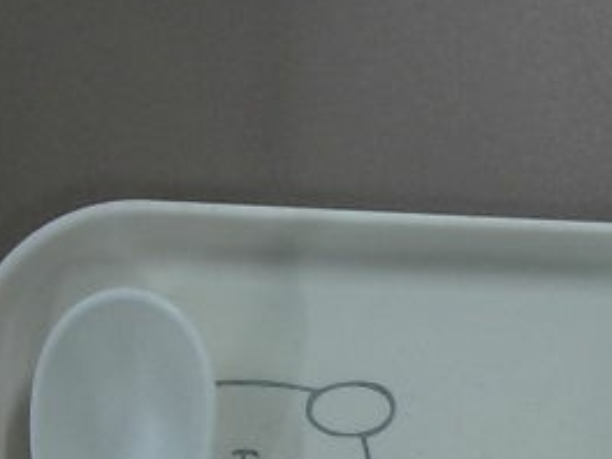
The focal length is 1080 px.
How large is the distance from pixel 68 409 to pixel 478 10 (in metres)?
0.132

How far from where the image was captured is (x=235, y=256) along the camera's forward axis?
0.239 metres

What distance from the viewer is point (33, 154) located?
244 mm

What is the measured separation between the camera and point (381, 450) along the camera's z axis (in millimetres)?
233

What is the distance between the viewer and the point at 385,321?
24.0 cm

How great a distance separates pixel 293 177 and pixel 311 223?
1.6cm

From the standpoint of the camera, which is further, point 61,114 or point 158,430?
point 61,114

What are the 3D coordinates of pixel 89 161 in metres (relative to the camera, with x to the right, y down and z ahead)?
(-0.047, -0.015, 0.244)

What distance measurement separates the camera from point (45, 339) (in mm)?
228

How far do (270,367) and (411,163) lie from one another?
0.057 metres

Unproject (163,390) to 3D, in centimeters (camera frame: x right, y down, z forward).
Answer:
(-2.9, 3.3, 21.8)

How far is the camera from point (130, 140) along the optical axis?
24.6 cm

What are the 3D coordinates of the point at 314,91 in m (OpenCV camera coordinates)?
(0.002, -0.031, 0.252)

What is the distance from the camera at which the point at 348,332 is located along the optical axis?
0.783 ft

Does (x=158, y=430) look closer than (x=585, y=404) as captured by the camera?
Yes

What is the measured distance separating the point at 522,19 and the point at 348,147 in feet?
0.174

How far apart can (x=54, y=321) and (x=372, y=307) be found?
6.8 centimetres

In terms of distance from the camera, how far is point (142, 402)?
0.715 ft

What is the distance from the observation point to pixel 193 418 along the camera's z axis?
0.715 ft

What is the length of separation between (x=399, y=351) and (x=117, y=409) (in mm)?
63

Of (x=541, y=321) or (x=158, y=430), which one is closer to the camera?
(x=158, y=430)
